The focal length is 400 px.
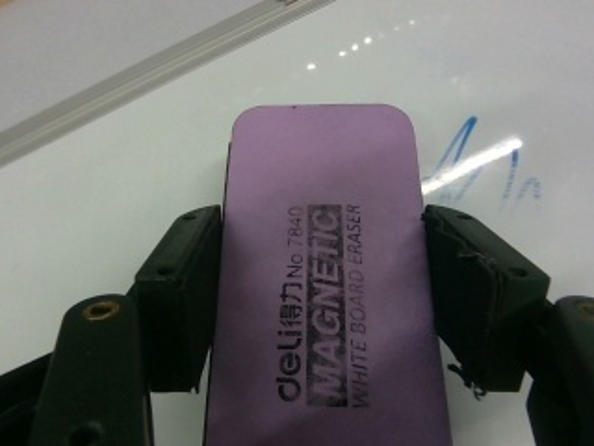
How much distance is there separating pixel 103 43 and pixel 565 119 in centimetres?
20.4

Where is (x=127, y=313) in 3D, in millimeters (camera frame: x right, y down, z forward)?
(-27, 15, 64)

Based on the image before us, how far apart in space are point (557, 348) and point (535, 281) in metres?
0.011

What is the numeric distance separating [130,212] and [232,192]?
7.2cm

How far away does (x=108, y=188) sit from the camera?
15.5 cm

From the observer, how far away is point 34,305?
14.1 centimetres

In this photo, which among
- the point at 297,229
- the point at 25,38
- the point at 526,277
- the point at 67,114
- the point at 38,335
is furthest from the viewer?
the point at 25,38

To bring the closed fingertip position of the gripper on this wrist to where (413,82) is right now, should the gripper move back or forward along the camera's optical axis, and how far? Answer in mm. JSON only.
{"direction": "forward", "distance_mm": 37}

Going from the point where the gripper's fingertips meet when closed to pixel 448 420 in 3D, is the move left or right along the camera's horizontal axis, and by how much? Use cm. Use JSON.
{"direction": "right", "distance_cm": 2.2}

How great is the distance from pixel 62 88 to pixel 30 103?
1.7 centimetres

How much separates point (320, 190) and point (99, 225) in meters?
0.097

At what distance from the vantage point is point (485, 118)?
141mm

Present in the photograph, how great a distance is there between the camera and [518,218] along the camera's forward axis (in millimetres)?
126

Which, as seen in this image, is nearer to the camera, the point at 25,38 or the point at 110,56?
the point at 110,56

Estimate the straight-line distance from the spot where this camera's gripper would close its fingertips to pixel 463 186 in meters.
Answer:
0.055

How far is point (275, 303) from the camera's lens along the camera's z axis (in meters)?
0.083

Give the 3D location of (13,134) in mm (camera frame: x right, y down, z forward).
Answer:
(-126, -39, 174)

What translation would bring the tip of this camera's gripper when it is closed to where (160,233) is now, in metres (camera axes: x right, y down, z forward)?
(-0.055, -0.004, 0.030)

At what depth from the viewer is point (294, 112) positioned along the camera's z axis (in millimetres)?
104

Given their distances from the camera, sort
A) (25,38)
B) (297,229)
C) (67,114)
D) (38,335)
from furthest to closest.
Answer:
(25,38) → (67,114) → (38,335) → (297,229)

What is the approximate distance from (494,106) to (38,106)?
0.199 m

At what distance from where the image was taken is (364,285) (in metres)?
0.085

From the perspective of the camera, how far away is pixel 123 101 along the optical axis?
17.1 cm

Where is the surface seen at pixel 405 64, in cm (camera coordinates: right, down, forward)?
(4.1, -6.0, 15.5)

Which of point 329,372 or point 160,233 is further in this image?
point 160,233

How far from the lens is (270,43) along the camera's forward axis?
0.169 m

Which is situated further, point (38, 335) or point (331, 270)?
point (38, 335)
